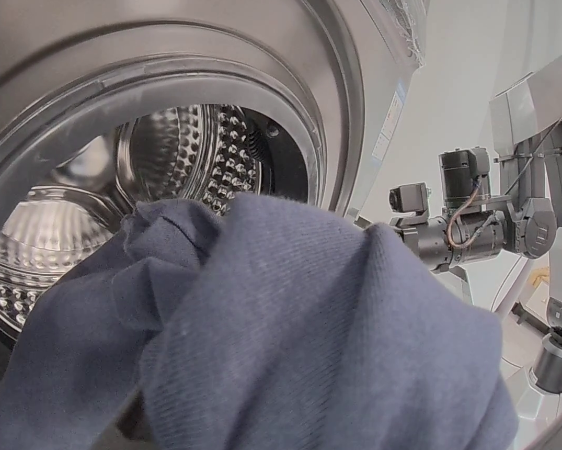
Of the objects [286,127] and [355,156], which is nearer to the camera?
[286,127]

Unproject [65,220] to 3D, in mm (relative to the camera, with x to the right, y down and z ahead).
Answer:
(-343, -1, 348)

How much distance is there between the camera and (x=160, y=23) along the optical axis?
8.7 cm

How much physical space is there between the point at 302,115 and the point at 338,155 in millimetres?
99

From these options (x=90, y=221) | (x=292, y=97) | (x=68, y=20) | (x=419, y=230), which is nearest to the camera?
(x=68, y=20)

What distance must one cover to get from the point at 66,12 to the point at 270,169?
228 mm

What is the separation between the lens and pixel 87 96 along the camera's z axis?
0.076 meters

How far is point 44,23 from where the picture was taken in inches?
2.08

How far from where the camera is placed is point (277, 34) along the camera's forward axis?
142 millimetres

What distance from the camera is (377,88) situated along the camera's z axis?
26.5 centimetres

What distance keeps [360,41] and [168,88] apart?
17.8cm

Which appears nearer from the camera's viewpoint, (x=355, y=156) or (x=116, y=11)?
(x=116, y=11)

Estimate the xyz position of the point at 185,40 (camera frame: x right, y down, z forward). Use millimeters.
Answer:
(-39, -83, 99)

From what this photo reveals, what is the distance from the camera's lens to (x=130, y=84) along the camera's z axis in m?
0.087

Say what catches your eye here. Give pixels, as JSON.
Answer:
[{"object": "studded steel drum", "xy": [119, 214]}, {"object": "garment", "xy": [307, 381]}]

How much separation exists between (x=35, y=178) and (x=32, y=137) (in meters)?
0.017

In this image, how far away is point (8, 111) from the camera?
5.7 centimetres

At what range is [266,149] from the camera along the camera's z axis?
0.821ft
